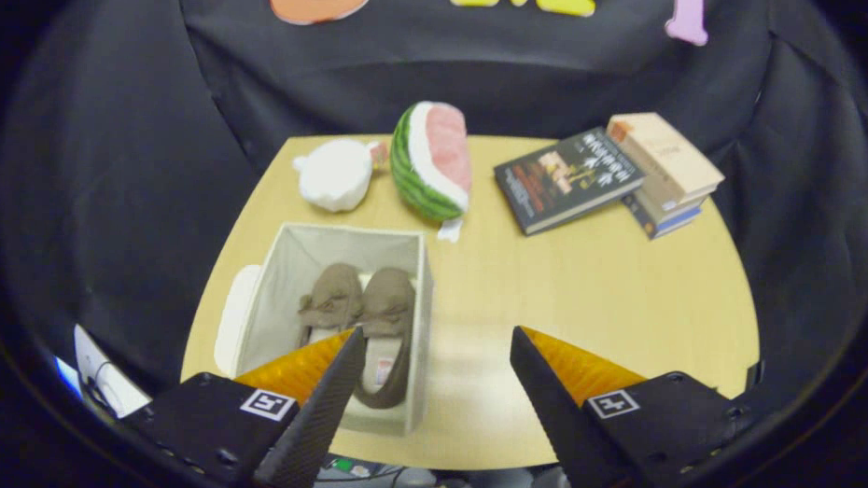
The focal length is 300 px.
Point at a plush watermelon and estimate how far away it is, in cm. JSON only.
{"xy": [431, 157], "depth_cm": 50.0}
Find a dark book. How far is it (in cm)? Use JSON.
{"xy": [564, 180], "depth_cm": 53.4}
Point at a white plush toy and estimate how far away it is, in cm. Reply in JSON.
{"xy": [336, 168], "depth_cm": 52.1}
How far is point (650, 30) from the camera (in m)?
0.52
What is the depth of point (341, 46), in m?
0.63
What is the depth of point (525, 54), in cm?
64.7
